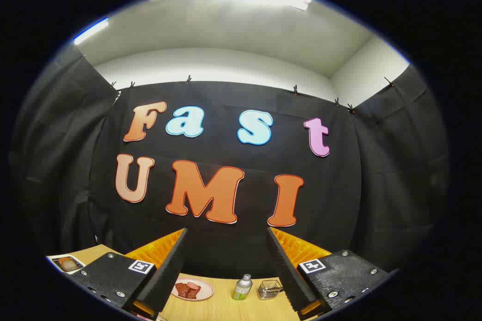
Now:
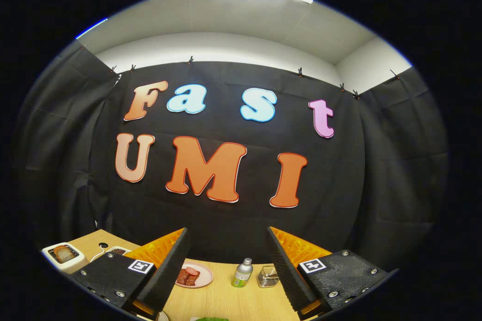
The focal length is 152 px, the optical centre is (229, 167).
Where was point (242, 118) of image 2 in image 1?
[239, 142]
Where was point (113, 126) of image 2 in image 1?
[113, 146]
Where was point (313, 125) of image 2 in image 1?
[309, 144]
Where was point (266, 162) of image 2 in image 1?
[263, 184]
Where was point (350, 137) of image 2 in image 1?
[346, 153]
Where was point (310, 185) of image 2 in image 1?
[307, 204]
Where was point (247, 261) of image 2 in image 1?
[247, 276]
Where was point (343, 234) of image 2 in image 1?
[343, 243]
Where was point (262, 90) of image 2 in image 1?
[259, 112]
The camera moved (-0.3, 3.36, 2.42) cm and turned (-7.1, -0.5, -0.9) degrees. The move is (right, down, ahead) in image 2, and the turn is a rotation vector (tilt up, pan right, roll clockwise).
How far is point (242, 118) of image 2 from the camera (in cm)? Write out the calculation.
Same point in image 1: (239, 142)
Lens distortion: too large to triangulate
Estimated depth ≈ 71.5 cm
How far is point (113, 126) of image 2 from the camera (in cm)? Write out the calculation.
Same point in image 1: (113, 146)
Lens distortion: too large to triangulate
Estimated depth ≈ 76.6 cm
